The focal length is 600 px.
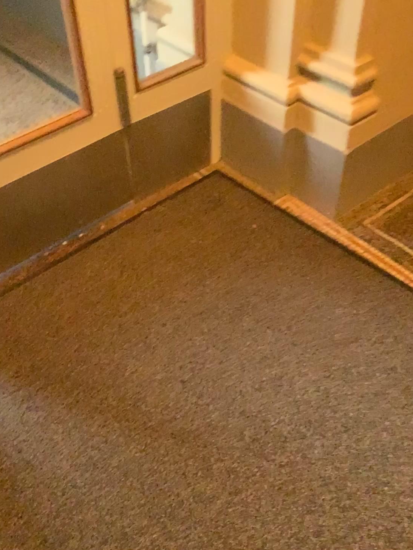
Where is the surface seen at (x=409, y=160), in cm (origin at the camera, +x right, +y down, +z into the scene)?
(80, -45, 236)

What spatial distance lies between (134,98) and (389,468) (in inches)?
52.6

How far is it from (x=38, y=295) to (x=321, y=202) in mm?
1006

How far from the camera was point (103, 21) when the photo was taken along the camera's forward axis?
5.62 ft

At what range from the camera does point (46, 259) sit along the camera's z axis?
200 cm

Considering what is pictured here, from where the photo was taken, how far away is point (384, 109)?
6.56 ft

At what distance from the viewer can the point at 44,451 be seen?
151cm

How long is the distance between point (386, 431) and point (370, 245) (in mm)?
716

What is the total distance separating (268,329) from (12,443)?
2.50 ft

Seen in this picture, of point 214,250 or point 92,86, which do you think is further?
point 214,250

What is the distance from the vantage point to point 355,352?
5.65 ft

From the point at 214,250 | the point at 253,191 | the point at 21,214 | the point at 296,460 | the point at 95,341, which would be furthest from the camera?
the point at 253,191

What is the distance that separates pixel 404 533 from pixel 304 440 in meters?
0.30

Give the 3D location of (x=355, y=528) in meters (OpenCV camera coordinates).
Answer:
(0.33, 0.57, 1.36)

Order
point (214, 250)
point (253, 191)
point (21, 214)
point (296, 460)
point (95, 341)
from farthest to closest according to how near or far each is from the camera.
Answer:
1. point (253, 191)
2. point (214, 250)
3. point (21, 214)
4. point (95, 341)
5. point (296, 460)

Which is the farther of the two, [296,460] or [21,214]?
[21,214]

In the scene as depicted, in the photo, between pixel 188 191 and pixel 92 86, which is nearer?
pixel 92 86

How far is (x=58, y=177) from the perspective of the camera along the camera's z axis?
189cm

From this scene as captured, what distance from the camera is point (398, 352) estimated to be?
5.63 ft

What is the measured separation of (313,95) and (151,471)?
4.08ft

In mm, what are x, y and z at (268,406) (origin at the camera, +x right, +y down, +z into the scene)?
(162, 346, 1596)

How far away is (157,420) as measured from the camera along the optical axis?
157 cm

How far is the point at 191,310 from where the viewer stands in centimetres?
184
